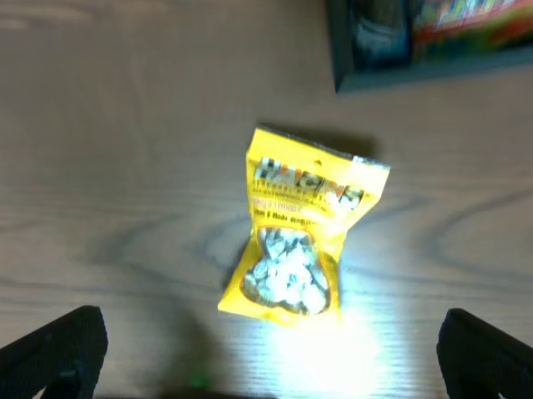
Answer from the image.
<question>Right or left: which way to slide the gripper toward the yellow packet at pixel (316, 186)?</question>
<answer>right</answer>
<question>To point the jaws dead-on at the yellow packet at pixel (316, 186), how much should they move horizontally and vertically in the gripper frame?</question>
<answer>right by 3.8 cm, then down by 4.4 cm</answer>
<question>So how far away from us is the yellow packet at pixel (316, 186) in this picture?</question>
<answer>28.3 cm</answer>
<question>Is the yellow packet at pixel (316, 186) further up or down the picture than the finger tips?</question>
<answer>up</answer>
